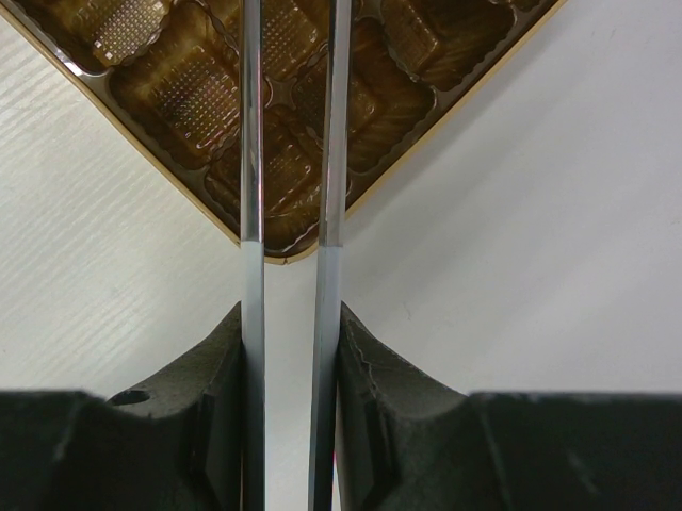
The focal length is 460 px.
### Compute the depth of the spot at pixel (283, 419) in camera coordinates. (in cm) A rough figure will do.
Its depth is about 24 cm.

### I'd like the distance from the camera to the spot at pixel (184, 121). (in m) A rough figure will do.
Roughly 0.19 m from the viewpoint.

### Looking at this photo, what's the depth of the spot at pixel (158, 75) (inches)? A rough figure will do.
I'd estimate 7 in.

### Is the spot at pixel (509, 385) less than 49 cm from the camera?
yes

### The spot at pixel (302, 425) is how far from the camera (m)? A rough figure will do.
It's roughly 0.24 m from the lens.

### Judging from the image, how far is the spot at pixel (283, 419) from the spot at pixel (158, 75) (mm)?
The distance is about 173 mm.

